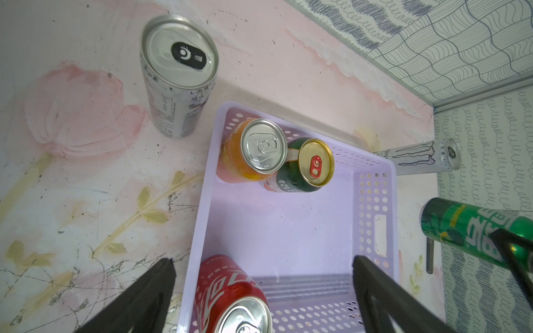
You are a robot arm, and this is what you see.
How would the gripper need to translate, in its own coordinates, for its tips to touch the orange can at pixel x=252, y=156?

Left by 0.010 m, up by 0.008 m and forward by 0.107 m

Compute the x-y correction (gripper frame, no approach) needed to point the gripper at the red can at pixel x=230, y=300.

Left by 0.028 m and down by 0.086 m

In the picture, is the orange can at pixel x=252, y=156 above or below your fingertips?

Above

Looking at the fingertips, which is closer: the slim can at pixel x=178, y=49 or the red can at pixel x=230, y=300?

The red can

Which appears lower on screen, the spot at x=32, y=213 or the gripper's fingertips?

The gripper's fingertips

